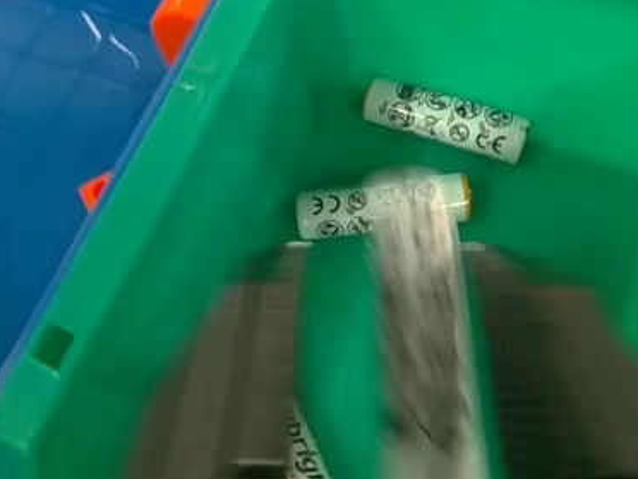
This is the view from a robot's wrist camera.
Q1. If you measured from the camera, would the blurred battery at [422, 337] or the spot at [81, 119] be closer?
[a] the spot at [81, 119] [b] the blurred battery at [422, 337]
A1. [b]

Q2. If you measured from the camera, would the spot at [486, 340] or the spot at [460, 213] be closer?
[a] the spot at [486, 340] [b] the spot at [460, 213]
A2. [a]

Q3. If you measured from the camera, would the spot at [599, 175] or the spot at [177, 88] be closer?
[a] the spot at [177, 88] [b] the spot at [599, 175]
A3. [a]

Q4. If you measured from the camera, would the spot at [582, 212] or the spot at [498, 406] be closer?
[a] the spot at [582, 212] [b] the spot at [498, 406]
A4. [b]

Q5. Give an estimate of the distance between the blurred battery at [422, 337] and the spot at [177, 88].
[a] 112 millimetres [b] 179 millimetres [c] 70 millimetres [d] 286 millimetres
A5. [c]

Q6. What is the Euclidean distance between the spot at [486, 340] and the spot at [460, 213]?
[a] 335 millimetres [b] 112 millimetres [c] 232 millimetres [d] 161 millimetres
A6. [b]

